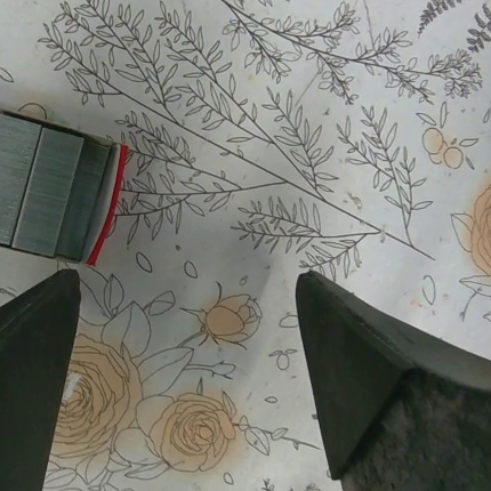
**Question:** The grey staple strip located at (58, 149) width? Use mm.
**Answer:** 12 mm

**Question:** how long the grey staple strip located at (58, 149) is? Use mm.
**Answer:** 36 mm

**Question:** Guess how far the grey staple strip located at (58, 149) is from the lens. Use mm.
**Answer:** 144 mm

